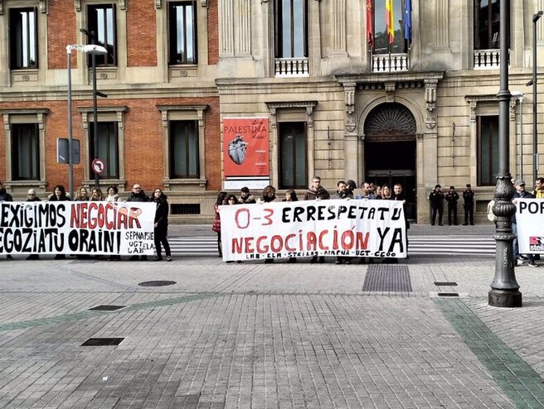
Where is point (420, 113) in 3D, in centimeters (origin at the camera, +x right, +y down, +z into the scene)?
(641, -391, 2830)

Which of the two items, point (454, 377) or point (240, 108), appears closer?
point (454, 377)

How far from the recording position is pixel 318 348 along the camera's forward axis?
7413 mm

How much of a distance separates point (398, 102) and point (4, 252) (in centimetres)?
1726

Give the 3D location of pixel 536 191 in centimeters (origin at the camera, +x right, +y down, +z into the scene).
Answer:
(701, -34, 1719)

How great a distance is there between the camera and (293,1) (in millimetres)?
29343

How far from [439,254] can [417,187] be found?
37.5ft

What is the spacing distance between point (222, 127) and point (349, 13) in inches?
294

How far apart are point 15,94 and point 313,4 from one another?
14816mm

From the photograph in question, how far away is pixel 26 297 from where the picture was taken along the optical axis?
1153 centimetres

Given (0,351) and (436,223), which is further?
(436,223)

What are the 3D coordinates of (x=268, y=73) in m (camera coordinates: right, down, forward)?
(-0.15, -5.80, 29.47)

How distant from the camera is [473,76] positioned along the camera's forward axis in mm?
27644

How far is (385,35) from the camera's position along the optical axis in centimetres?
2856

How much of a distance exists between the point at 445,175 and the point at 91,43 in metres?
17.1

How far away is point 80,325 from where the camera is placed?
8.96 meters

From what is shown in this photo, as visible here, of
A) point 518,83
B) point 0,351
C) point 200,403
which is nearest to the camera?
point 200,403

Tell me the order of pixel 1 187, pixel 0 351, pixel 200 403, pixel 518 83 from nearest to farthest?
pixel 200 403 → pixel 0 351 → pixel 1 187 → pixel 518 83

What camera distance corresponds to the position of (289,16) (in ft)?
96.6

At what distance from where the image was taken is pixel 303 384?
239 inches

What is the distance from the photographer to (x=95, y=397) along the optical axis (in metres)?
5.85

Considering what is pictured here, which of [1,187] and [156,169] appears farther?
[156,169]

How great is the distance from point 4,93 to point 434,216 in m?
20.9
